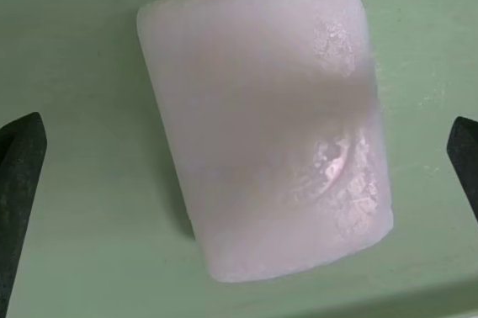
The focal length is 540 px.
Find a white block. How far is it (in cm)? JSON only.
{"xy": [256, 43], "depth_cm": 14.2}
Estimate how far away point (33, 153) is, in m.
0.115
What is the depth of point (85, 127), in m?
0.173
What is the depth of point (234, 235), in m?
0.159
